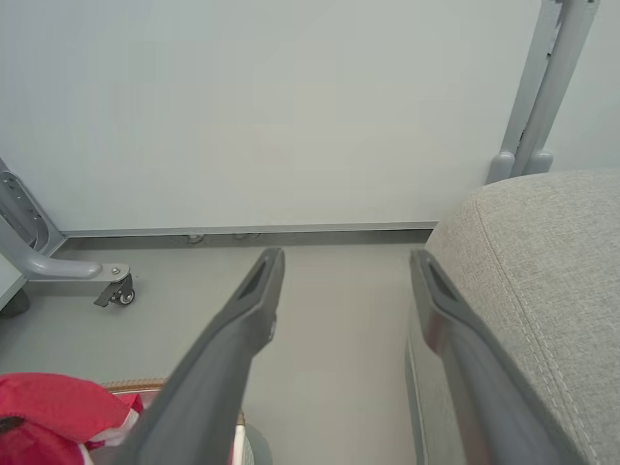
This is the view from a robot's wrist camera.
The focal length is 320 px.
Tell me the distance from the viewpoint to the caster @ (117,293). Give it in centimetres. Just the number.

63.5

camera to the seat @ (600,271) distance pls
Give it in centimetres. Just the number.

19.1

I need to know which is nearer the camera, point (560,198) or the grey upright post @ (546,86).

point (560,198)

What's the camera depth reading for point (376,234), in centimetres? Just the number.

74.8

